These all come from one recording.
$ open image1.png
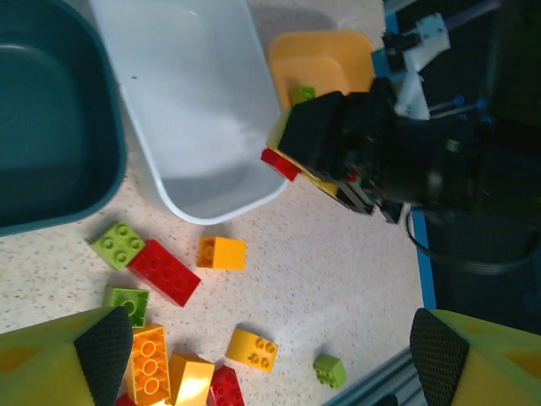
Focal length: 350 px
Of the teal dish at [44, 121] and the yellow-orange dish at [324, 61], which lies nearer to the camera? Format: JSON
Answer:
{"result": "teal dish"}
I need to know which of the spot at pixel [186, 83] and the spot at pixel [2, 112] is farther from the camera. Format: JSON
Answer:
{"result": "spot at pixel [186, 83]"}
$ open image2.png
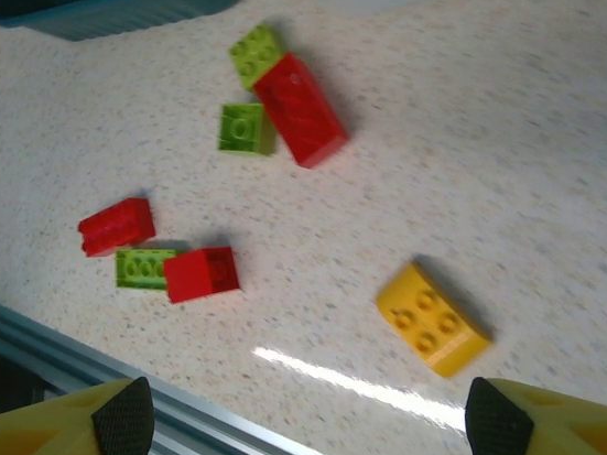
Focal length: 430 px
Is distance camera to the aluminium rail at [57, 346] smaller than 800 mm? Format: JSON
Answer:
{"result": true}
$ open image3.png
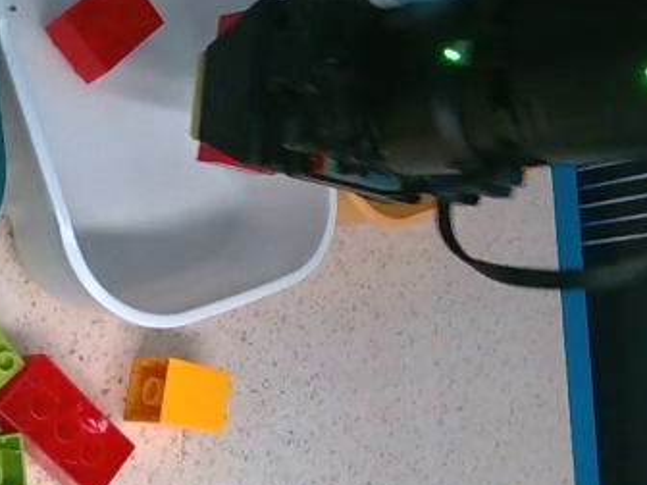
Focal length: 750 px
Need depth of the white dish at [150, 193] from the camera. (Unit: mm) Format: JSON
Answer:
{"result_mm": 385}
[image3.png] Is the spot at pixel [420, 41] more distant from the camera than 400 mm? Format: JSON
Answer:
{"result": false}
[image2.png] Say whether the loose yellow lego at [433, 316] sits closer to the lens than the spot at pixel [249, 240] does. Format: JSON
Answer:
{"result": true}
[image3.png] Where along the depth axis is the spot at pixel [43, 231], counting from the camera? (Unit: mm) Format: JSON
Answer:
{"result_mm": 291}
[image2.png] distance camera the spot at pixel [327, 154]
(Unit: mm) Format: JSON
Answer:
{"result_mm": 267}
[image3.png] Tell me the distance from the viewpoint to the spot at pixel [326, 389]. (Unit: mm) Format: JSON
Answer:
{"result_mm": 464}
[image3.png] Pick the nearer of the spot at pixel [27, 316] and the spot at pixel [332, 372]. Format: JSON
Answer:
{"result": "spot at pixel [27, 316]"}
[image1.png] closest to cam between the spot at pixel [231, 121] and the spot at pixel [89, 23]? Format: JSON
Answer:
{"result": "spot at pixel [89, 23]"}
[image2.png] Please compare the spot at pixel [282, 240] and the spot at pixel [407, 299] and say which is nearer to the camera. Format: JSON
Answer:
{"result": "spot at pixel [407, 299]"}
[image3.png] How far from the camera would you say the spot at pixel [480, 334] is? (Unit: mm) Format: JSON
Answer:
{"result_mm": 603}
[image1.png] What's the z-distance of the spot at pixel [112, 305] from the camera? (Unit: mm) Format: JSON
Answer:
{"result_mm": 283}
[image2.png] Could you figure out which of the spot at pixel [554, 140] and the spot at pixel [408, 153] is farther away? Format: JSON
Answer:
{"result": "spot at pixel [408, 153]"}
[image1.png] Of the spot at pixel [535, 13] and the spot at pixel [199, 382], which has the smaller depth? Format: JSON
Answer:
{"result": "spot at pixel [535, 13]"}
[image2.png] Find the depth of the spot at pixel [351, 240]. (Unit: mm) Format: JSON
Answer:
{"result_mm": 268}
